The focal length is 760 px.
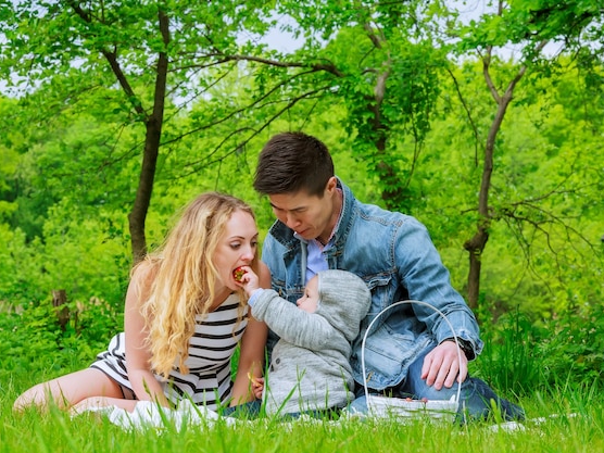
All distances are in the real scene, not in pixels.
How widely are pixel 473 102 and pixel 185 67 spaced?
5.88m

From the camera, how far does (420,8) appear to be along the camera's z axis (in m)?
9.59

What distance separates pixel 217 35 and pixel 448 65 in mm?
2763

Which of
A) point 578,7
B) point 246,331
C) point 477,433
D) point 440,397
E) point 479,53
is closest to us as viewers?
point 477,433

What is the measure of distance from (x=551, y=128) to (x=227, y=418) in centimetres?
1584

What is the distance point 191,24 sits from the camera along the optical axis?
736 cm

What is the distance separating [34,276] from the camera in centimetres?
1968

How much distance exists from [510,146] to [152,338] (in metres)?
16.3

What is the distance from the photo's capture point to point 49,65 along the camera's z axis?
710 cm

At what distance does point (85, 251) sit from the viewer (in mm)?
19798

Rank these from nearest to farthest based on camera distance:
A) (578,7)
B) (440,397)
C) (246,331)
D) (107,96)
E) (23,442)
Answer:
(23,442)
(440,397)
(246,331)
(578,7)
(107,96)

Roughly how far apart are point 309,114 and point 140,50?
2835 mm

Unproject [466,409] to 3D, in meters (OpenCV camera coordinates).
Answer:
(0.60, 0.66, 2.76)

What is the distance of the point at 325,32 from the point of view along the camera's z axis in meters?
8.01

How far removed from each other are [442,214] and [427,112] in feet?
6.25

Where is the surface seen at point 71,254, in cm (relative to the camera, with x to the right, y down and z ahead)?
(-620, 76, 2050)

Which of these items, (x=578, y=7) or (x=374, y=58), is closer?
(x=578, y=7)

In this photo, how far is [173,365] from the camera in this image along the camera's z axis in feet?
10.6

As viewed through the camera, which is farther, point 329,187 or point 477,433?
point 329,187

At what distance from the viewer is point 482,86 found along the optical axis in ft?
40.8

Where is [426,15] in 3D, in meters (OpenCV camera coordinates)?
(1.56, -2.64, 9.55)

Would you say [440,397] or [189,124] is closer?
[440,397]

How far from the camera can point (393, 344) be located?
3.19m
